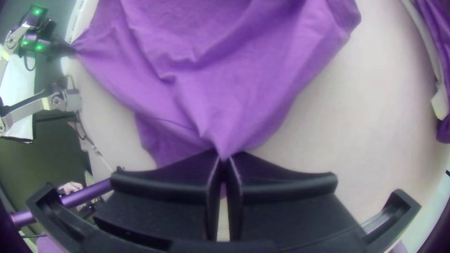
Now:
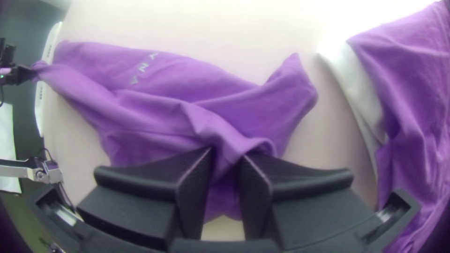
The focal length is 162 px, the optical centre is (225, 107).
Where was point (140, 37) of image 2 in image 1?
out of view
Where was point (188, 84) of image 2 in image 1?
out of view
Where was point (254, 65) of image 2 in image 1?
out of view
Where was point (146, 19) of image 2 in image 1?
out of view
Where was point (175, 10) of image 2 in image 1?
out of view
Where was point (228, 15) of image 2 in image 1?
out of view
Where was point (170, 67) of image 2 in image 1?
out of view
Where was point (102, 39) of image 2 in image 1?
out of view
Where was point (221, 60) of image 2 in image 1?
out of view
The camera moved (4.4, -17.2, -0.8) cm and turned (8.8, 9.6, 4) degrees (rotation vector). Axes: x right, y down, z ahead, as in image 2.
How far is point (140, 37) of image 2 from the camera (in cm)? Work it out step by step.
In image 1: out of view, so can't triangulate
Depth by eye: about 19.9 cm
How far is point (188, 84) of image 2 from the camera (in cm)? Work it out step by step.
In image 1: out of view, so can't triangulate
Depth by eye: about 12.9 cm
